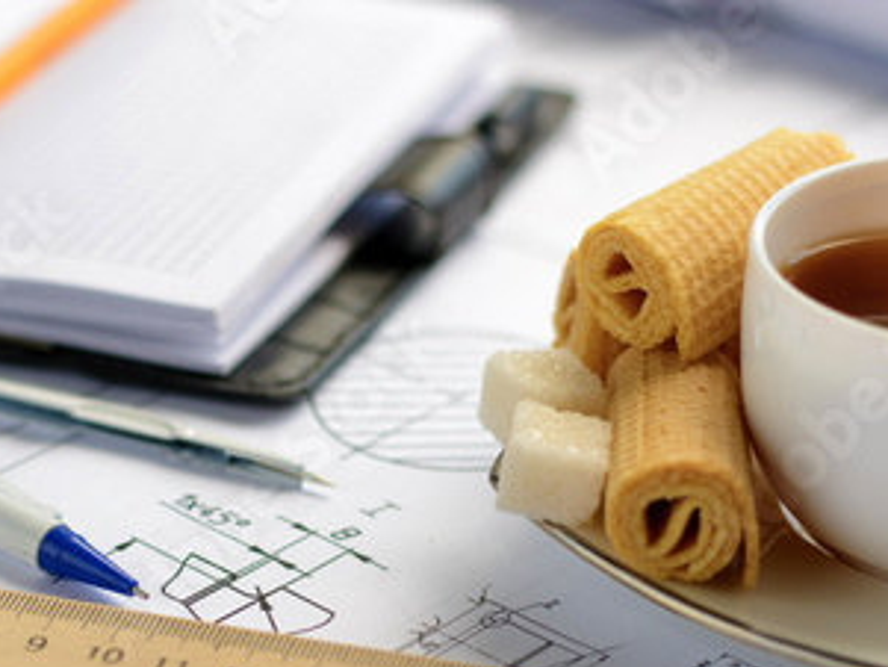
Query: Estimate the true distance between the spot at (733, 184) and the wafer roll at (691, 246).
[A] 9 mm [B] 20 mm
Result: B
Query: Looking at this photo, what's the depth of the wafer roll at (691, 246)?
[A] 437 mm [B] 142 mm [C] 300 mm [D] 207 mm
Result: A
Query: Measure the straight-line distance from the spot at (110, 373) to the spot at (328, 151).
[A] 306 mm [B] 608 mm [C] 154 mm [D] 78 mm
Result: D
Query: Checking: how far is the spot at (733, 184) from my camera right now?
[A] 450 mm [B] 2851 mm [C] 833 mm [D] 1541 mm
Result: A
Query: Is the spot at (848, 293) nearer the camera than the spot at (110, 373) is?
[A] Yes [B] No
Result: A
